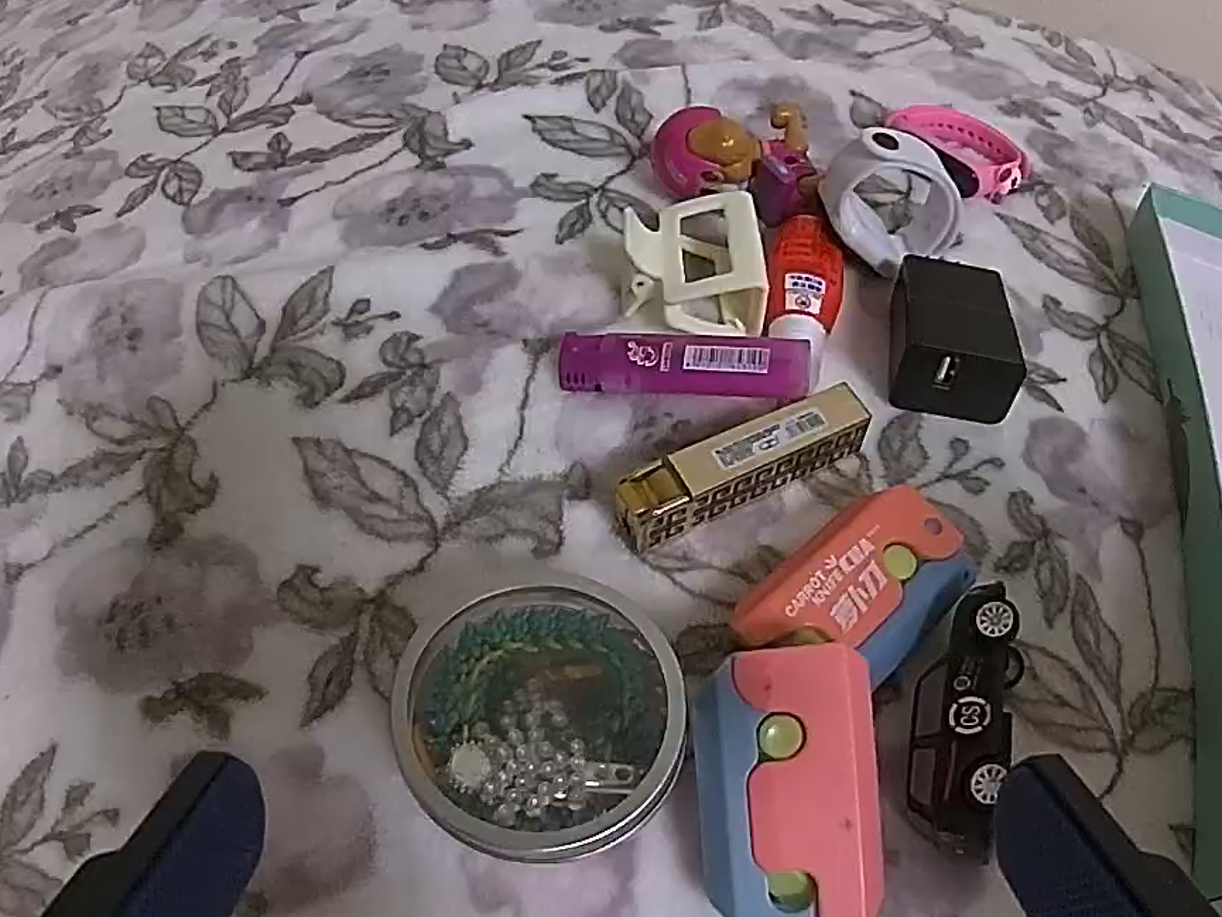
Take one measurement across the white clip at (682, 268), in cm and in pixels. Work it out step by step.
Real span: about 4.3 cm
Endpoints: (635, 274), (765, 260)
Span in the image = sqrt((765 - 635)^2 + (274 - 260)^2) = 131 px
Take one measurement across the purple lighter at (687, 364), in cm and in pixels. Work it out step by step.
Real span: about 8.1 cm
Endpoints: (558, 360), (813, 368)
Span in the image = sqrt((813 - 558)^2 + (368 - 360)^2) = 255 px
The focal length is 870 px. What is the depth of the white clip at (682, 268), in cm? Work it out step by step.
Depth = focal length * real span / span in the image = 870 * 4.3 / 131 = 28.6 cm
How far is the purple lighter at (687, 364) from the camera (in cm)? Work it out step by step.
Depth = focal length * real span / span in the image = 870 * 8.1 / 255 = 27.6 cm
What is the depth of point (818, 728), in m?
0.189
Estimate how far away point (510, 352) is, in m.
0.290
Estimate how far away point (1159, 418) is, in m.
0.282
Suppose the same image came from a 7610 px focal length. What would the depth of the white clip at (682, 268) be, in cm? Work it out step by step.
Depth = focal length * real span / span in the image = 7610 * 4.3 / 131 = 249.8 cm
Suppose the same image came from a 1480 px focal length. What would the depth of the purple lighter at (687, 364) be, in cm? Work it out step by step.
Depth = focal length * real span / span in the image = 1480 * 8.1 / 255 = 47.0 cm
